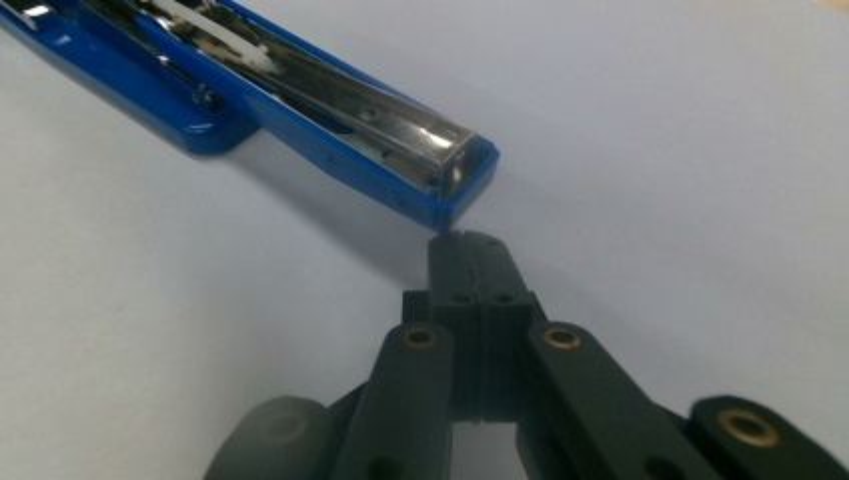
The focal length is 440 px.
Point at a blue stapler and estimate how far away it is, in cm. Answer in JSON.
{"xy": [211, 75], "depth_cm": 12.3}
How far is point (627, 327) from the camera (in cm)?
11.9
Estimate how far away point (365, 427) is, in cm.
5.2
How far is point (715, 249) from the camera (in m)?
0.134
